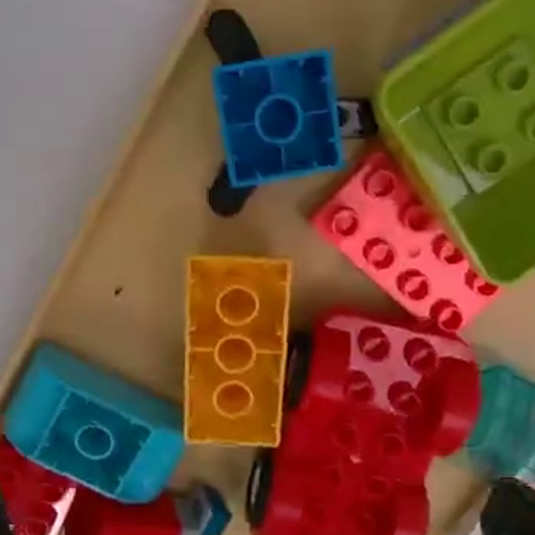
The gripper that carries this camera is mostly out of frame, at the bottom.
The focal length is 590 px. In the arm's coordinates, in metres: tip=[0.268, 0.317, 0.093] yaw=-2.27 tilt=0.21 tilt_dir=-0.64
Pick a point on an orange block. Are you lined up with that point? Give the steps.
Orange block: pixel (237, 350)
Where the gripper would land: (252, 329)
Offset right in the picture ≈ -0.005 m
Offset up in the picture ≈ -0.008 m
Picture right, in the arm's axes = (cos(yaw), sin(yaw)) = (cos(-2.27), sin(-2.27)) = (-0.644, -0.765)
Picture up, in the arm's axes = (-sin(yaw), cos(yaw)) = (0.765, -0.644)
Move = offset right · picture right + offset up · picture up = -0.005 · (-0.644, -0.765) + (-0.008) · (0.765, -0.644) = (-0.003, 0.009) m
Target = tip + move = (0.268, 0.317) + (-0.003, 0.009) = (0.265, 0.326) m
Distance to move = √((-0.003)² + 0.009²) = 0.009 m
Lined up (within 0.02 m)? 0.009 < 0.02, so yes
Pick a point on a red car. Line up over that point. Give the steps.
Red car: pixel (355, 447)
Where the gripper would land: (252, 329)
Offset right in the picture ≈ 0.035 m
Offset up in the picture ≈ -0.044 m
Picture right, in the arm's axes = (cos(yaw), sin(yaw)) = (cos(-2.27), sin(-2.27)) = (-0.644, -0.765)
Picture up, in the arm's axes = (-sin(yaw), cos(yaw)) = (0.765, -0.644)
Move = offset right · picture right + offset up · picture up = 0.035 · (-0.644, -0.765) + (-0.044) · (0.765, -0.644) = (-0.056, 0.002) m
Target = tip + move = (0.268, 0.317) + (-0.056, 0.002) = (0.212, 0.319) m
Distance to move = √((-0.056)² + 0.002²) = 0.056 m
Lined up before moving (within 0.02 m)? 0.056 ≥ 0.02, so no
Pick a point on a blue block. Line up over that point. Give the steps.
Blue block: pixel (279, 118)
Where the gripper would land: (252, 329)
Offset right in the picture ≈ 0.008 m
Offset up in the picture ≈ 0.065 m
Picture right, in the arm's axes = (cos(yaw), sin(yaw)) = (cos(-2.27), sin(-2.27)) = (-0.644, -0.765)
Picture up, in the arm's axes = (-sin(yaw), cos(yaw)) = (0.765, -0.644)
Move = offset right · picture right + offset up · picture up = 0.008 · (-0.644, -0.765) + 0.065 · (0.765, -0.644) = (0.045, -0.048) m
Target = tip + move = (0.268, 0.317) + (0.045, -0.048) = (0.313, 0.269) m
Distance to move = √(0.045² + (-0.048)²) = 0.066 m
Lined up before moving (within 0.02 m)? 0.066 ≥ 0.02, so no
